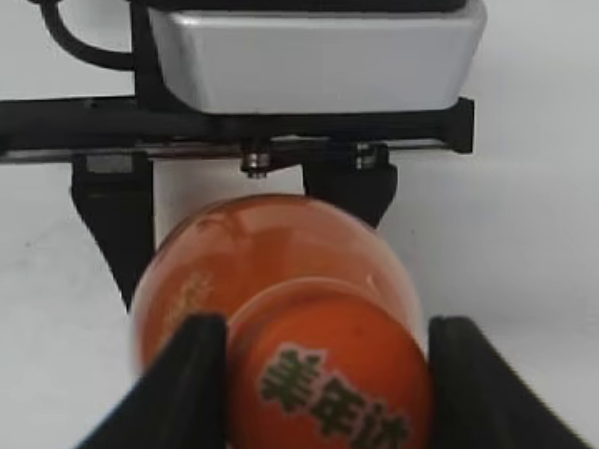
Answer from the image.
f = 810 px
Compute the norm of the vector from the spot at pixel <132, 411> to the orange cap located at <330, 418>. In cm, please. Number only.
2.8
